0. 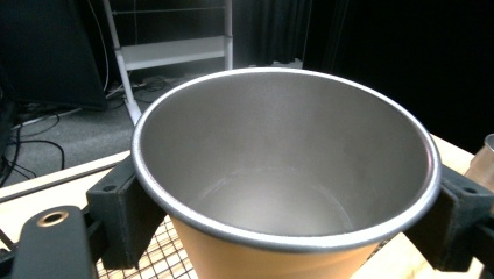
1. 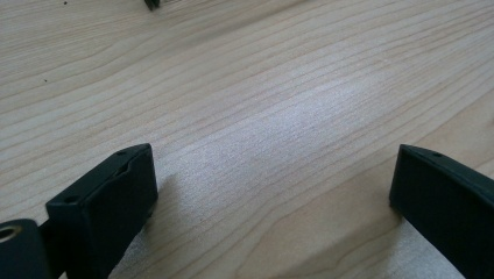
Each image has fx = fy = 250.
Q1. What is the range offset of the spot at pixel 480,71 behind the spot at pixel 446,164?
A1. Approximately 0.06 m.

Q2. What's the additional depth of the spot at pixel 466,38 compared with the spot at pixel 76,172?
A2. Approximately 0.04 m.

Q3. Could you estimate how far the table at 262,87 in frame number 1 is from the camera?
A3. I'd say 0.12 m.

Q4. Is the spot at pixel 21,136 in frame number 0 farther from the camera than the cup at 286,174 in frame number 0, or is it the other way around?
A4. Farther: the spot at pixel 21,136 in frame number 0

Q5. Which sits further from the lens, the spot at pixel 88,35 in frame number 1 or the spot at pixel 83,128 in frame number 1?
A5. The spot at pixel 88,35 in frame number 1 is deeper.

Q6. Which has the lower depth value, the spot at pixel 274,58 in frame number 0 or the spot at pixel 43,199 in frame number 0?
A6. The spot at pixel 43,199 in frame number 0, I think.

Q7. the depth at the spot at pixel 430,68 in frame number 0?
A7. I'd say 1.05 m.

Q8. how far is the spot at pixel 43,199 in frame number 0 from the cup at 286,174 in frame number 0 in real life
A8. I'd say 0.33 m.

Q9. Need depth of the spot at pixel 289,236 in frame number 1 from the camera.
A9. Roughly 0.09 m from the viewpoint.

